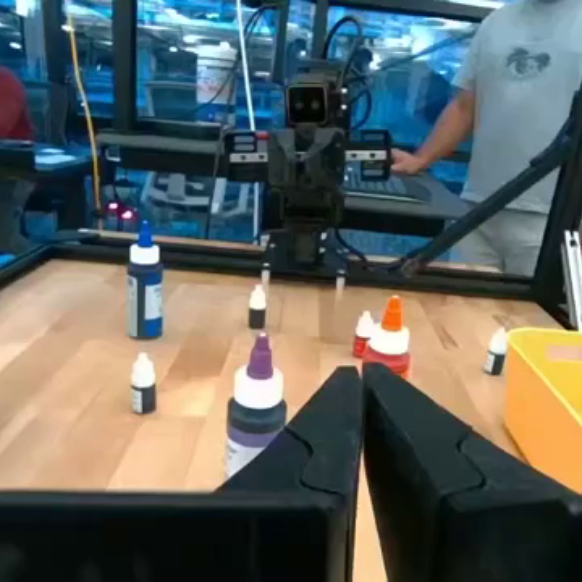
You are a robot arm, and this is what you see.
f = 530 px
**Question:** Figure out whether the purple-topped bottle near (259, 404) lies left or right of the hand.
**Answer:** left

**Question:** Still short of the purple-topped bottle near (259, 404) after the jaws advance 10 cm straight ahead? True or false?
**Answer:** True.

